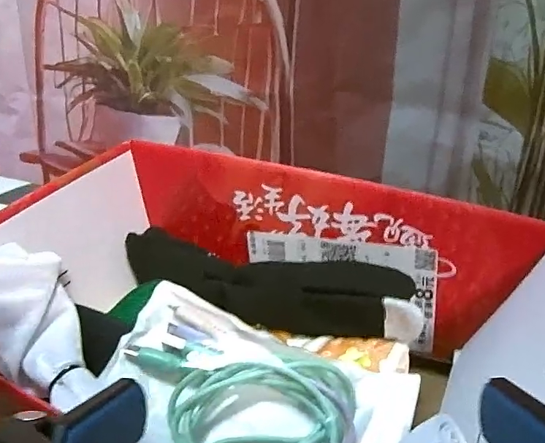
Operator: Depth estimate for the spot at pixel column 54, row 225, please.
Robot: around 13.0 inches
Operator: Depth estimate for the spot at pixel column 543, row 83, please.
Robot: around 18.4 inches
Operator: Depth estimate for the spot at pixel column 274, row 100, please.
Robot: around 23.9 inches
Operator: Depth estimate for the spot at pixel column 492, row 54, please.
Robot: around 18.9 inches
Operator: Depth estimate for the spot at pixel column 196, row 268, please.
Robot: around 14.1 inches
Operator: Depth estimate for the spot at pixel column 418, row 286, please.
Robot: around 13.2 inches
